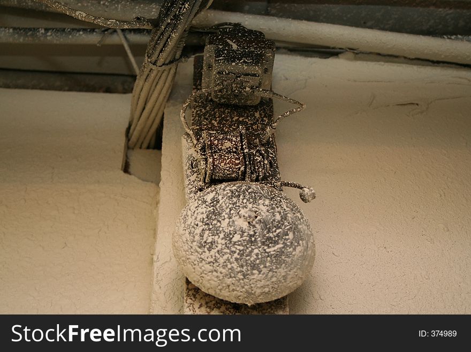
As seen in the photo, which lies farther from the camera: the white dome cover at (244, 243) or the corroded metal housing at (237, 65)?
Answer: the corroded metal housing
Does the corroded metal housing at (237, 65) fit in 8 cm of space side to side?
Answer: yep
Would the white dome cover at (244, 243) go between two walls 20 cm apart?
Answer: yep
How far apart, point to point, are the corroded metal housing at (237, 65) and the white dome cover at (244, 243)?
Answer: 14.9 cm
